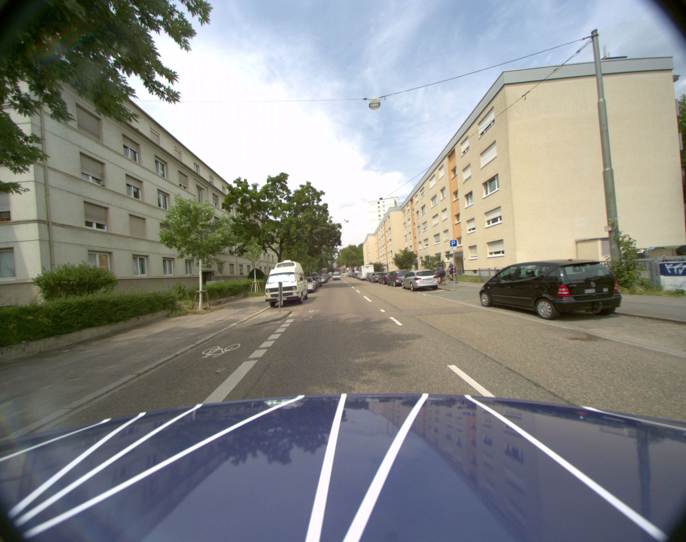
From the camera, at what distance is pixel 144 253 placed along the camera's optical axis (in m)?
19.1

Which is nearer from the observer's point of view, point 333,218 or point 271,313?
point 271,313

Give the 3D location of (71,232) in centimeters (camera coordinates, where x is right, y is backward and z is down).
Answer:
(-1567, -1382, -238)

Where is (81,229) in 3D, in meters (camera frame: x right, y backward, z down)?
(-15.67, -14.36, -2.63)

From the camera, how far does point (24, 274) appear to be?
12.3 metres

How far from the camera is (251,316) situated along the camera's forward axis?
36.4ft

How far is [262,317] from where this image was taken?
10443 millimetres

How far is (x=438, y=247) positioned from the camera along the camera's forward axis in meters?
34.5

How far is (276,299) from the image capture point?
12.6 metres

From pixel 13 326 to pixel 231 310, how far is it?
761 centimetres

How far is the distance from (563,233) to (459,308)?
15.7 meters

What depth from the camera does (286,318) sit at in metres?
9.45

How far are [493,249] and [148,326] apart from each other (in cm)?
2475

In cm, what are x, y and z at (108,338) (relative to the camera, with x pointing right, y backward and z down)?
(-785, -801, 214)

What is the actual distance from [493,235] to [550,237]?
12.8 ft

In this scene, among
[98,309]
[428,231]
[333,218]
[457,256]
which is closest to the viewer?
[98,309]

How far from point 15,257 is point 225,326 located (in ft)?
42.5

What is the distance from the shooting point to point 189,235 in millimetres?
11505

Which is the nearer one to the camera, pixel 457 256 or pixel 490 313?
pixel 490 313

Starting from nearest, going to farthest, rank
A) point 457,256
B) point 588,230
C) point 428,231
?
point 588,230, point 457,256, point 428,231

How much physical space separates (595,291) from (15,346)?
14.3 meters

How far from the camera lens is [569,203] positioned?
718 inches
